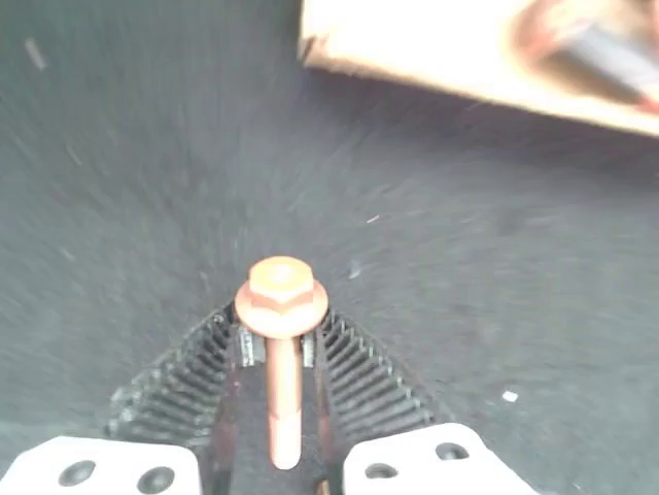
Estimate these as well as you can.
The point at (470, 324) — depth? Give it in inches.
About 6.3 inches.
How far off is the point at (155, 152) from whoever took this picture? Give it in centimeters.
It's about 13.7 centimeters away.
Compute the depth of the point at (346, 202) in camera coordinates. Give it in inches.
It's 5.7 inches away.
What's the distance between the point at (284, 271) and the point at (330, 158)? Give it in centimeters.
About 4.6 centimeters.
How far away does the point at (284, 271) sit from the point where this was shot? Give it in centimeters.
Close to 11.1 centimeters.
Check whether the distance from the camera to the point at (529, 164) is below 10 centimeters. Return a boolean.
False
